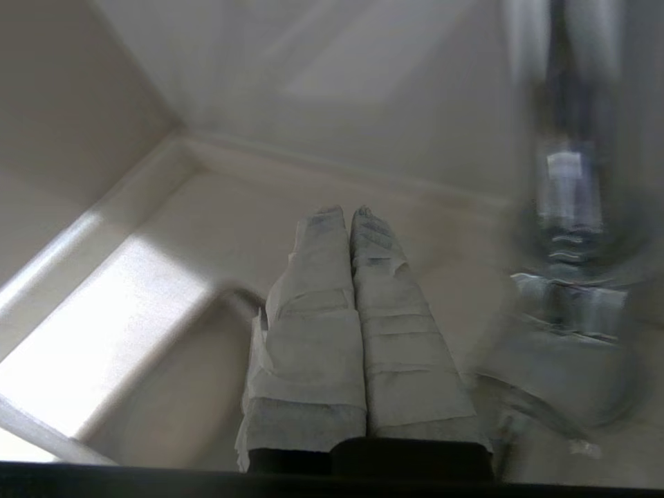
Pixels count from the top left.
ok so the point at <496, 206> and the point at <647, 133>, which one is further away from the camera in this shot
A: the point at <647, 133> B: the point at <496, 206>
B
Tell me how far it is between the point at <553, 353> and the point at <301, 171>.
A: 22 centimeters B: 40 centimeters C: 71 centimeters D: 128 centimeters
A
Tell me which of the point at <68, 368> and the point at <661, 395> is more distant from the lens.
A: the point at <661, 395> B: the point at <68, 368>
B
